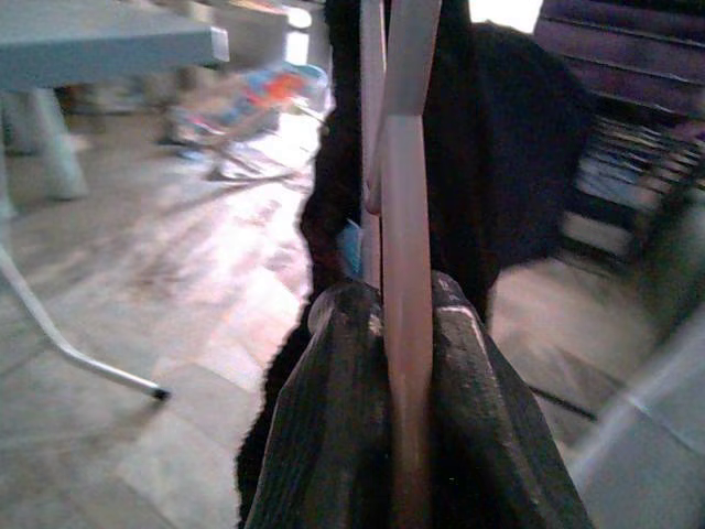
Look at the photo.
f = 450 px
Point (x=86, y=434) is more remote from the camera than point (x=497, y=359) by 30.6 inches.
Point (x=170, y=380) appears at a camera distance of 37.4 inches.
The distance between the lens and point (x=350, y=298) is 2.9 inches.
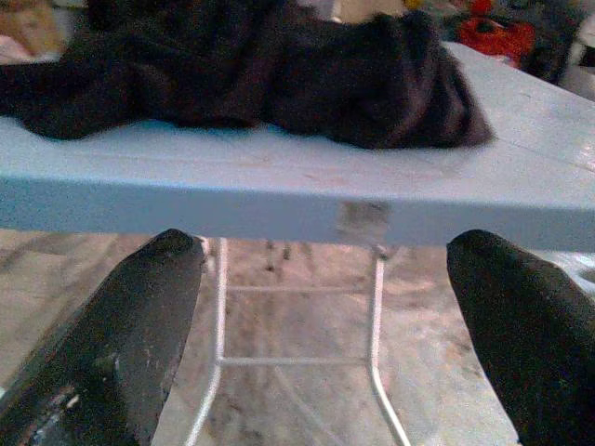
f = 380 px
Point (x=304, y=373) is more remote from the camera than the table-edge sticker at (x=363, y=220) by 27.6 inches.
Point (x=110, y=69) appears at a camera distance of 10.3 inches.
The distance between the lens and point (x=197, y=26) is 11.0 inches.
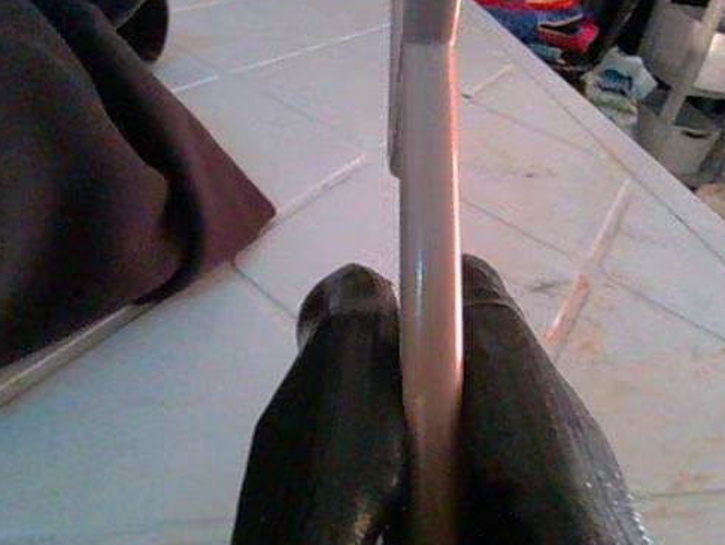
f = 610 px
Point (x=97, y=385) is more remote from the camera than the bar at (x=425, y=266) by 2.8 inches.
Point (x=200, y=365) appears at a camera distance of 6.0 inches.
The distance between the lens and point (x=573, y=153) is 12.0 inches.
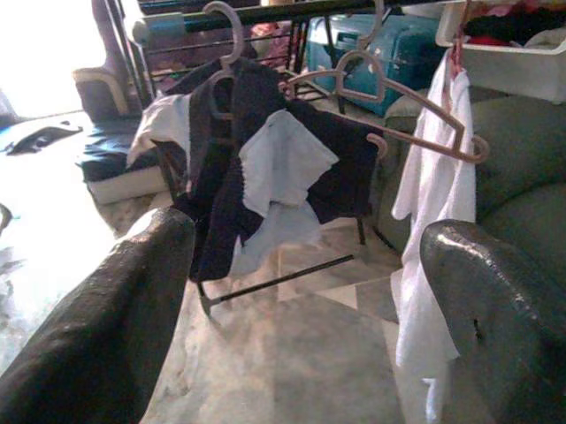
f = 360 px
The teal case at (x=389, y=53) is more remote from the camera than point (x=197, y=152) by 22.9 inches.
Point (x=303, y=122) appears at a camera distance of 16.7 inches.
The distance between the lens and point (x=354, y=207) is 19.1 inches.
